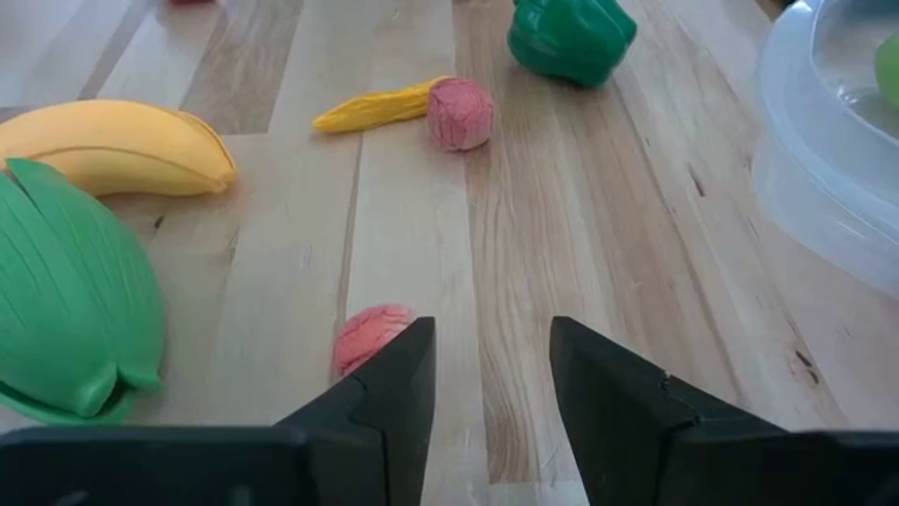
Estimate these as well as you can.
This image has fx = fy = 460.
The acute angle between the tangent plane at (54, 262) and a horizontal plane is 21 degrees.
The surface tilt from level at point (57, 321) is 24 degrees.
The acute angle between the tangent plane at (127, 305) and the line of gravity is 24 degrees.
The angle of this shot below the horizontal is 56 degrees.
